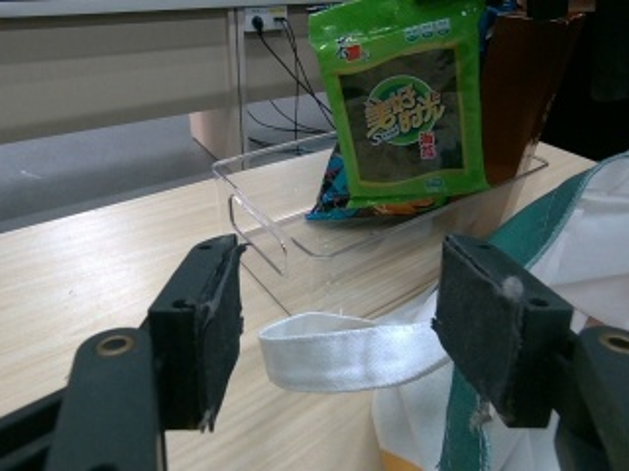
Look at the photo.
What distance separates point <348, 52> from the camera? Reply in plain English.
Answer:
That's 12.1 inches.
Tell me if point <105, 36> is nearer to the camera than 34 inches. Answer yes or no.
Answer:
No
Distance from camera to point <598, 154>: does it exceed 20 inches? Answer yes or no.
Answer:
Yes
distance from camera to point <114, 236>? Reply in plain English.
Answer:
The camera is 15.4 inches from point <114, 236>.
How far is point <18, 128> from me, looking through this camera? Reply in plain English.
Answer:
Its depth is about 48.3 inches.
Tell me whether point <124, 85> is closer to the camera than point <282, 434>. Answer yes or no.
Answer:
No
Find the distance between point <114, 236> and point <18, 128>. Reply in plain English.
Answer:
About 44.3 inches apart.
